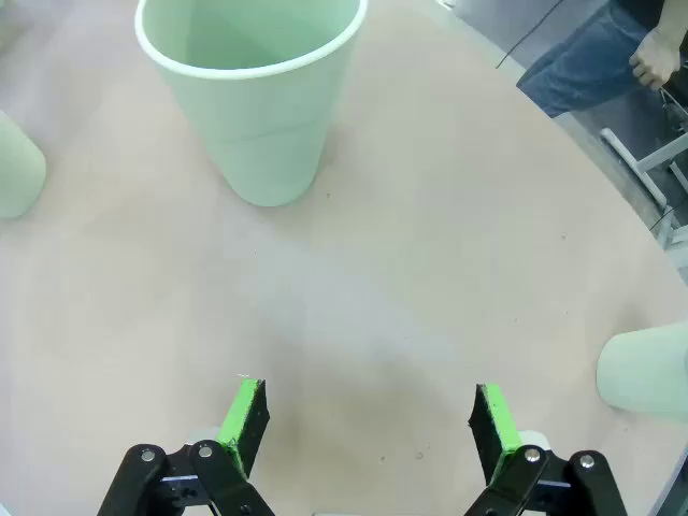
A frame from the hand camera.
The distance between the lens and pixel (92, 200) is twenty-five centimetres.
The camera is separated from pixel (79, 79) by twenty-six centimetres.
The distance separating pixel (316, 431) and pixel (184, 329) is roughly eleven centimetres.
